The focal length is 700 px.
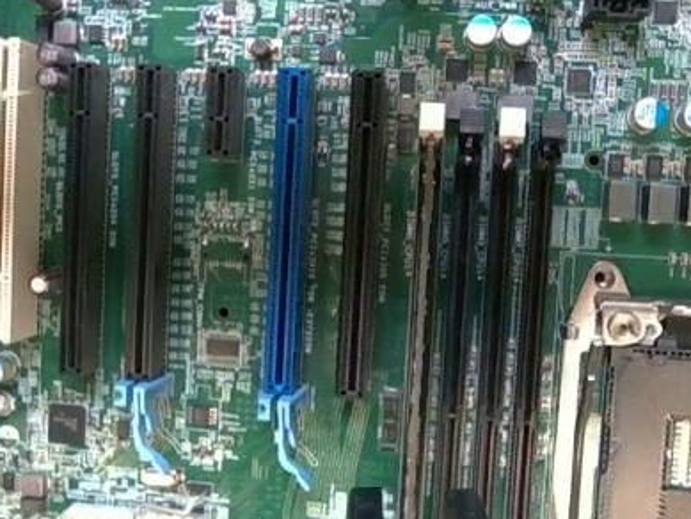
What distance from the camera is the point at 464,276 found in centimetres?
19.5

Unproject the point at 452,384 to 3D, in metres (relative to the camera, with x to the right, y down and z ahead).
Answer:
(0.030, 0.035, 0.197)

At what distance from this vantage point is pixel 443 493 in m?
0.199

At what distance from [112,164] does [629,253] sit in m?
0.151

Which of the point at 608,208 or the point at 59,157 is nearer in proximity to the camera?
the point at 608,208

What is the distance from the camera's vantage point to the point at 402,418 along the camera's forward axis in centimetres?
20.2

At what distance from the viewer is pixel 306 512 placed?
0.207m

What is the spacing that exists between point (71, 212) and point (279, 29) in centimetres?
8.0

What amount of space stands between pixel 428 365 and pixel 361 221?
45 mm

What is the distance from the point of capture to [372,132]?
191mm

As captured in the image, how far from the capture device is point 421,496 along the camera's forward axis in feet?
0.660

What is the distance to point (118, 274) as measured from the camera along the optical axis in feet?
0.686

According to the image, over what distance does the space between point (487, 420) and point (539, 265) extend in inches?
1.80

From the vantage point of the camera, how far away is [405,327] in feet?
0.657

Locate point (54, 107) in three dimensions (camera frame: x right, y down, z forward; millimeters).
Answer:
(-87, -45, 208)
